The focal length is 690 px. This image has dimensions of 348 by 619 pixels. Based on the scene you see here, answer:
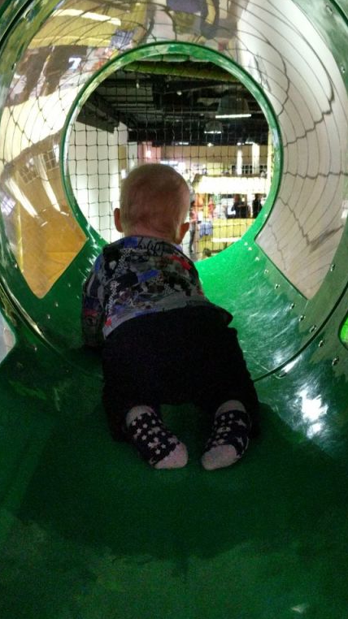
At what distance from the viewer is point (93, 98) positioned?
502 centimetres

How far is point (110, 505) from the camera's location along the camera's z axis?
1.13m

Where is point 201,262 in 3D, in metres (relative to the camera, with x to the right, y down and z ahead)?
(0.13, -0.22, 3.29)

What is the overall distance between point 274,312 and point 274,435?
0.86 meters

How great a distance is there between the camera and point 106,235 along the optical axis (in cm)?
568

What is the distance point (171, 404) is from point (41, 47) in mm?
1375

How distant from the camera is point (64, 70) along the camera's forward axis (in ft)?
8.77

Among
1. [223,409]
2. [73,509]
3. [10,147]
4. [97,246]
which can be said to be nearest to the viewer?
[73,509]

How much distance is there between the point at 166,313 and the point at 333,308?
443 millimetres

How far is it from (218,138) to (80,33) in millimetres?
3451

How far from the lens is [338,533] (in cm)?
101

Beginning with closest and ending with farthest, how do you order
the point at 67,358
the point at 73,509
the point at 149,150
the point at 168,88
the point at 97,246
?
1. the point at 73,509
2. the point at 67,358
3. the point at 97,246
4. the point at 168,88
5. the point at 149,150

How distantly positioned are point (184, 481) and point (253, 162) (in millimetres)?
4769

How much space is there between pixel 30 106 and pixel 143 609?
75.5 inches

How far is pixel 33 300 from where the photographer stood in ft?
6.12

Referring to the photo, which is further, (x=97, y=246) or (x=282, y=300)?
(x=97, y=246)

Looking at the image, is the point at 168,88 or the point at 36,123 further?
the point at 168,88

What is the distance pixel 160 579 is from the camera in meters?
0.95

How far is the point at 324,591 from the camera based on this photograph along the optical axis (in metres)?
0.90

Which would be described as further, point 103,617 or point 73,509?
point 73,509

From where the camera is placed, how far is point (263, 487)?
1.18 m

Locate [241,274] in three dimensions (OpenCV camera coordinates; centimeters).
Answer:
(28, -14, 286)

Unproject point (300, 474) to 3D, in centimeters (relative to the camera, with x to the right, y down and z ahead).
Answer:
(22, 29, 121)
